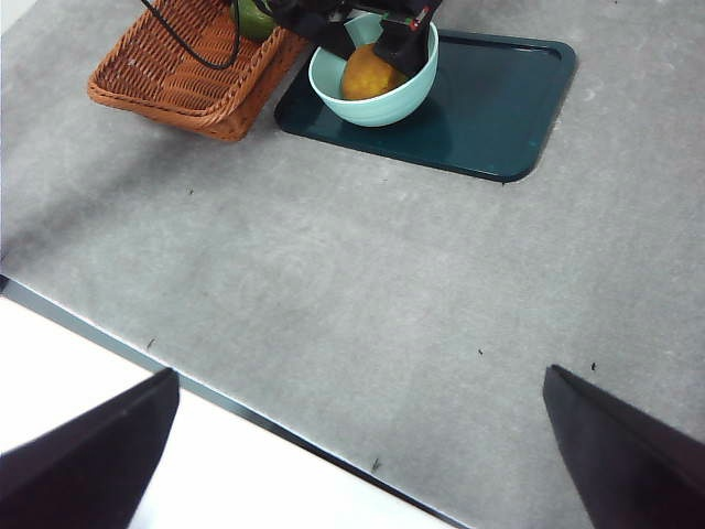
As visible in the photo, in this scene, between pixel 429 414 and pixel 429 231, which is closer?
pixel 429 414

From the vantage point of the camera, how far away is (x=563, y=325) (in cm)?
35.5

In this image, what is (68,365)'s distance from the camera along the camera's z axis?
1.432 ft

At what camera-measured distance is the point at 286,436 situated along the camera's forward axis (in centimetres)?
36.4

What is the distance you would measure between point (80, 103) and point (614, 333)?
2.071 feet

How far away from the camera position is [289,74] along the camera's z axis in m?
0.548

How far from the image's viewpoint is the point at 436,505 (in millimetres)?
320

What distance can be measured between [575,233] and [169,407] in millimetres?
346

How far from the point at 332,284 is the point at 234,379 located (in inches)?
4.25

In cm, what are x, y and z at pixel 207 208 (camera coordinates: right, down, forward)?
(-14.9, -5.3, 48.4)

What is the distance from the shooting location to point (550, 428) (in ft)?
1.069

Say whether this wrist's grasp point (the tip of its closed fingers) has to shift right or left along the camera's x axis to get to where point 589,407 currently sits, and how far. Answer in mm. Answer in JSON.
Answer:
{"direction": "right", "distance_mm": 45}

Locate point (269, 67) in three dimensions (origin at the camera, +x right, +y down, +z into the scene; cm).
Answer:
(-9.3, -19.7, 50.2)

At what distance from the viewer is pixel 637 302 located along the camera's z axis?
13.81 inches

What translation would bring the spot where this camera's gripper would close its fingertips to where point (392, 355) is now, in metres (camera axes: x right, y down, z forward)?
(0.023, 0.040, 0.250)

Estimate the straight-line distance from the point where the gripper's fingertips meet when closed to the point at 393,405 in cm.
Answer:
24.4

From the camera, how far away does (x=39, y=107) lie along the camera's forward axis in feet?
2.051

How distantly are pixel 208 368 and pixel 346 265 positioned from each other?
0.140 m

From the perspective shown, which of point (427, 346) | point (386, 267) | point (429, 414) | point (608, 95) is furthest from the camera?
point (608, 95)

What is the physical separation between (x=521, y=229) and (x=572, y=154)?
3.30 inches

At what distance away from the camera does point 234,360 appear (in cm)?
40.0

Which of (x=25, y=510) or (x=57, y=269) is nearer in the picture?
(x=25, y=510)

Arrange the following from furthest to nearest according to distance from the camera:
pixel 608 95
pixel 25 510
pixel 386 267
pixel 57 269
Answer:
pixel 57 269 > pixel 608 95 > pixel 386 267 > pixel 25 510

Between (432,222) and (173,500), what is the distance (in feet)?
0.951

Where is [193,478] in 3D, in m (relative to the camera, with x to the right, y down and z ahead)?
(-0.122, 0.157, 0.362)

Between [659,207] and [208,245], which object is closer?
[659,207]

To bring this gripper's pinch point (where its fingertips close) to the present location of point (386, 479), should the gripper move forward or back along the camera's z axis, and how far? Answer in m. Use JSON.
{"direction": "forward", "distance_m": 0.210}
